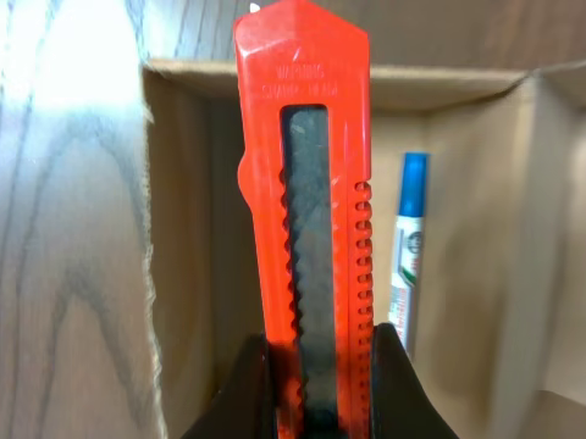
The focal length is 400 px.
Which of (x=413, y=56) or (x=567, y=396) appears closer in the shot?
(x=413, y=56)

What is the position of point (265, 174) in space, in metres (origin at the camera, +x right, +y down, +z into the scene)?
(-0.005, -0.008, 0.074)

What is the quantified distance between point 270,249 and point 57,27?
0.752 ft

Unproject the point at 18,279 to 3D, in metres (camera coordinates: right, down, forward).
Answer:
(-0.168, 0.037, 0.257)

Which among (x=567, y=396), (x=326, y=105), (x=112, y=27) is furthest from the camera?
(x=567, y=396)

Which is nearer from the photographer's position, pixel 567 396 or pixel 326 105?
pixel 326 105

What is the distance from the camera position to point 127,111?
9.43 inches

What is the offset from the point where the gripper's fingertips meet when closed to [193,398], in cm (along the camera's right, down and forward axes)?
(-6.5, 7.0, 14.1)

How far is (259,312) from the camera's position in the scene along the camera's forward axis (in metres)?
0.26

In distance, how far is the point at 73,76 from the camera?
236 mm

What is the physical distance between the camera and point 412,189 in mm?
236

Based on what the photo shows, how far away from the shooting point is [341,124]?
7.1cm

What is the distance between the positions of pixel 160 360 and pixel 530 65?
0.892 feet

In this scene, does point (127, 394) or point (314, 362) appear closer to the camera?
point (314, 362)

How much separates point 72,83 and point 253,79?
0.21 metres

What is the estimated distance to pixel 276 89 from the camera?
2.73 inches

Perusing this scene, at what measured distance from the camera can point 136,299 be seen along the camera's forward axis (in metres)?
0.26

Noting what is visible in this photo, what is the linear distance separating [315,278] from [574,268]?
0.874 ft

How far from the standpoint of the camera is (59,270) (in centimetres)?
25.7

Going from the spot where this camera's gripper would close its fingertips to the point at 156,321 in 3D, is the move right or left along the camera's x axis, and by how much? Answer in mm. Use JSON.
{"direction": "left", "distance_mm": 70}

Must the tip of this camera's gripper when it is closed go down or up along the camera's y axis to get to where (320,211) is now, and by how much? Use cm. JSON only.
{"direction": "up", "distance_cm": 3.6}

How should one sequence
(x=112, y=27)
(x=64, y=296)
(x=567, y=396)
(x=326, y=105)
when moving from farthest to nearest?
(x=567, y=396) → (x=64, y=296) → (x=112, y=27) → (x=326, y=105)

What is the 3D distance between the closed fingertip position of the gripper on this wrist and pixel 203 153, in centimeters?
16.8

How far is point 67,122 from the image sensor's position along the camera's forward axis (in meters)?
0.24

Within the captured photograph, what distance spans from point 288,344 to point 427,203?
0.18 m

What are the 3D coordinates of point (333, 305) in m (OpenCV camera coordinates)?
(0.009, 0.018, 0.081)
